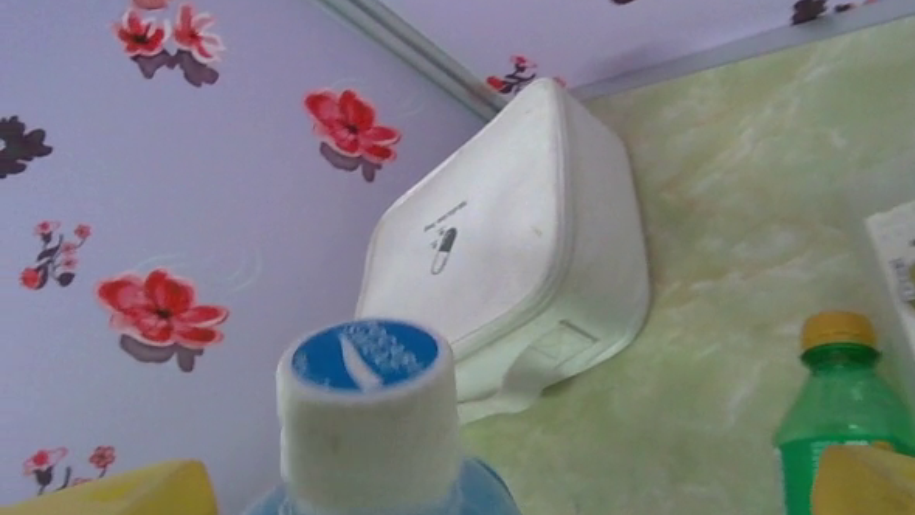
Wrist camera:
(1) If a tag for the gripper must sit beside it facing the green bottle at pixel <845, 405>, should it go on the gripper's left or right side?
Solution: Right
(2) Which half of the photo would a careless crop have to discard to lose the green bottle at pixel <845, 405>, left or right?
Solution: Right
